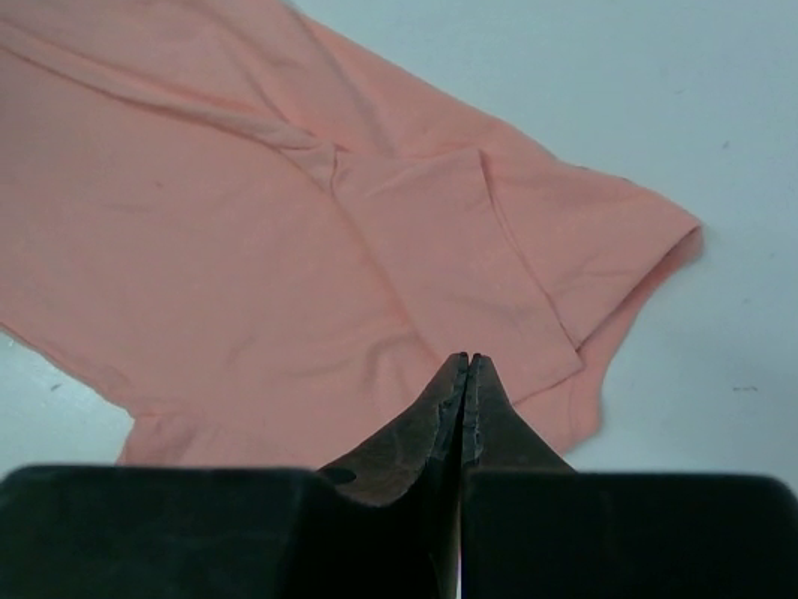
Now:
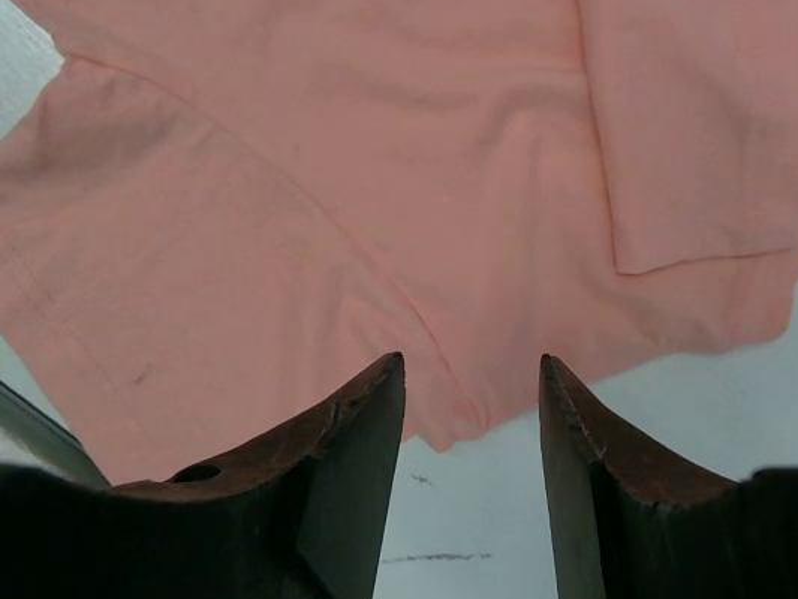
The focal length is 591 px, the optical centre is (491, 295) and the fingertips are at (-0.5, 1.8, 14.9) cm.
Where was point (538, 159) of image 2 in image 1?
[402, 376]
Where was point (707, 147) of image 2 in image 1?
[494, 334]
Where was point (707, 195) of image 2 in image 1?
[509, 359]
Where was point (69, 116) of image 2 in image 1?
[141, 447]
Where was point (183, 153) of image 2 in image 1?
[204, 446]
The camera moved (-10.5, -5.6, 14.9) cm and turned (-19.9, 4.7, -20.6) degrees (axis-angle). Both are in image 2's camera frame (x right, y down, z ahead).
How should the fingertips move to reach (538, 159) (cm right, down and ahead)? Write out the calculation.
Same point in image 1: (402, 376)
Lens distortion: small
Without the rotation = (402, 376) rotated by (19.9, -4.7, 20.6) degrees = (364, 125)
Disparity in x = 364 - 538 = -174 px
Pixels from centre = 364 - 491 = -127 px
Depth = (focal length * move right - pixels from centre * move ahead) / disparity = (591 * (-10.5) - (-127) * 14.9) / (-174) = (-6205.5 - (-1892.3)) / (-174) = -4313.2 / (-174) = 24.8 cm
Right of the camera = (x - centre x) * depth / focal length = (538 - 491) * 24.8 / 591 = 2.0 cm
Down from the camera = (y - centre y) * depth / focal length = (159 - 295) * 24.8 / 591 = -5.7 cm
From the fingertips = (right, down, depth) - fingertips = (2.0, -5.7, 24.8) - (-0.5, 1.8, 14.9) = (2.5, -7.5, 9.9) cm
Between the fingers? no
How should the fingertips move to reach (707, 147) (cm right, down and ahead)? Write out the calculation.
Same point in image 1: (494, 334)
Lens distortion: small
Without the rotation = (494, 334) rotated by (19.9, -4.7, 20.6) degrees = (469, 118)
Disparity in x = 469 - 707 = -238 px
Pixels from centre = 469 - 491 = -22 px
Depth = (focal length * move right - pixels from centre * move ahead) / disparity = (591 * (-10.5) - (-22) * 14.9) / (-238) = (-6205.5 - (-327.8)) / (-238) = -5877.7 / (-238) = 24.7 cm
Right of the camera = (x - centre x) * depth / focal length = (707 - 491) * 24.7 / 591 = 9.0 cm
Down from the camera = (y - centre y) * depth / focal length = (147 - 295) * 24.7 / 591 = -6.2 cm
From the fingertips = (right, down, depth) - fingertips = (9.0, -6.2, 24.7) - (-0.5, 1.8, 14.9) = (9.5, -8.0, 9.8) cm
Between the fingers? no
